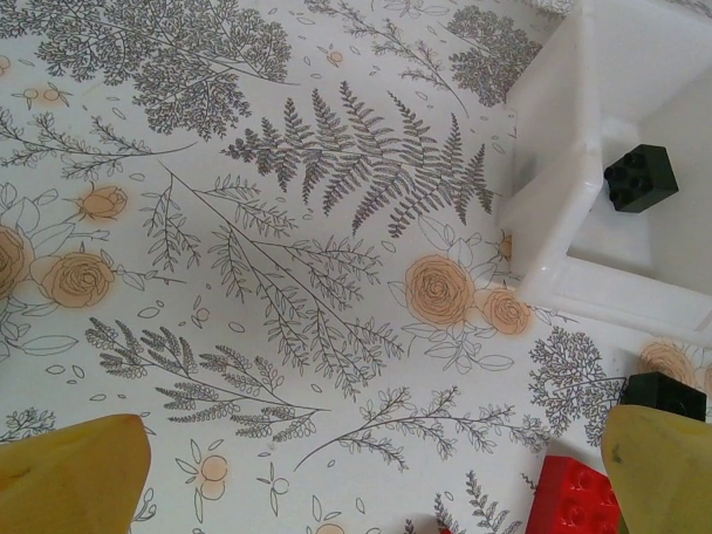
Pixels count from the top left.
> For the log: distance between the black brick located at [642, 176] and the white tray located at [549, 219]?
about 10.7 cm
> For the log: distance between pixel [26, 18] and pixel [261, 289]?
about 19.7 cm
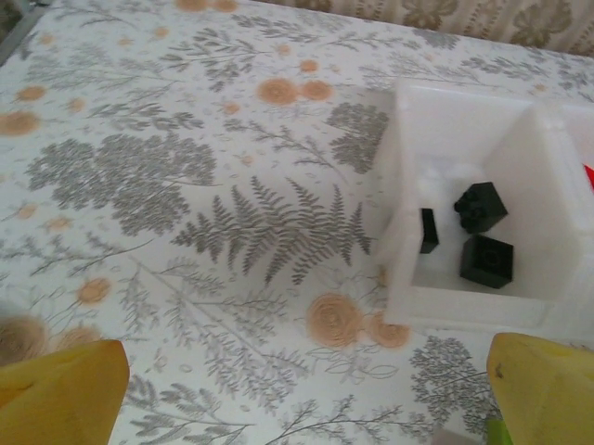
> For the log: distance between pixel [254, 233] and the tray located at [398, 167]?
about 12.3 cm
> For the log: distance between pixel [48, 207] and pixel [191, 108]?
about 15.3 cm
